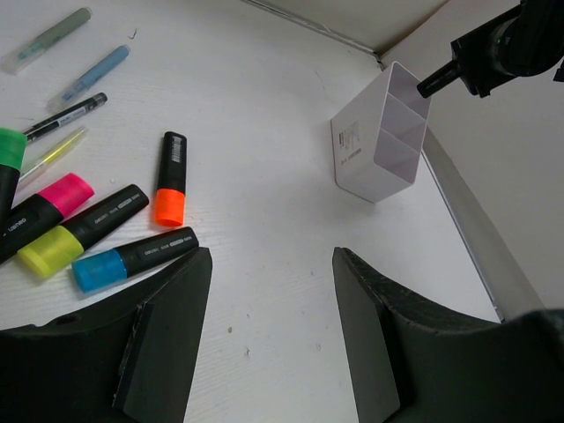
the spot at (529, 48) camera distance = 31.6 cm
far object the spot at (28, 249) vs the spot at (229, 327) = the spot at (229, 327)
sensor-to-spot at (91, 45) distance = 35.4 cm
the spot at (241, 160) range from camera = 41.7 cm
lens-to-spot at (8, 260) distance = 24.0 cm
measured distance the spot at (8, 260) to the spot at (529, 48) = 46.7 cm
